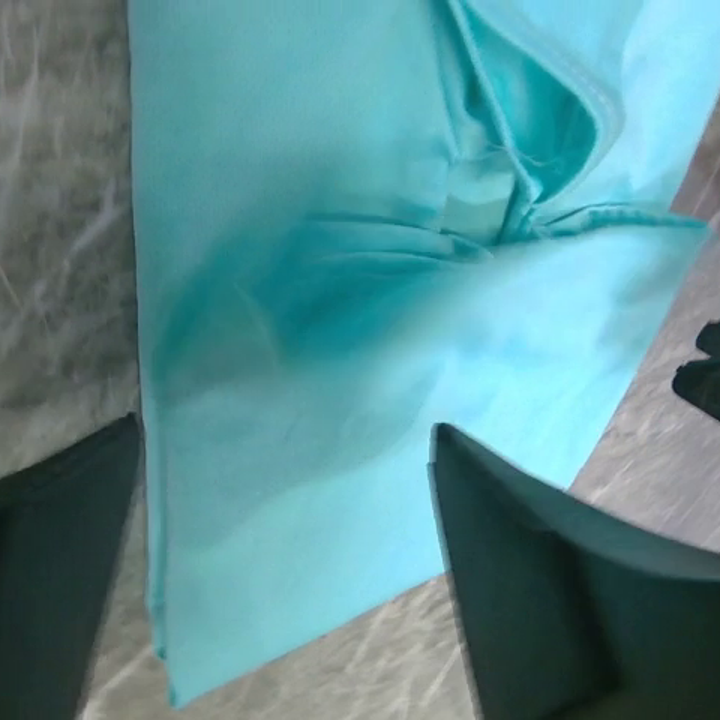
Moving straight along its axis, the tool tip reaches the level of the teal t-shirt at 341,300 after 5 cm.
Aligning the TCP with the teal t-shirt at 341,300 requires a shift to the right.
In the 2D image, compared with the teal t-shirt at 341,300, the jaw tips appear lower.
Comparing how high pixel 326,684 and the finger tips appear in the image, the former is lower.
